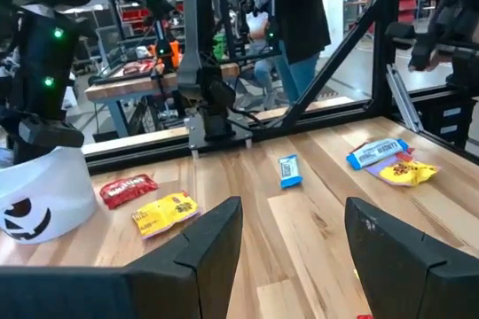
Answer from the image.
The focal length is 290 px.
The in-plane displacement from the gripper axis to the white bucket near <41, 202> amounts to 30.0 cm left and 11.5 cm down.
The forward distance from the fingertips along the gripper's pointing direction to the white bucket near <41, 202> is 22.2 cm.
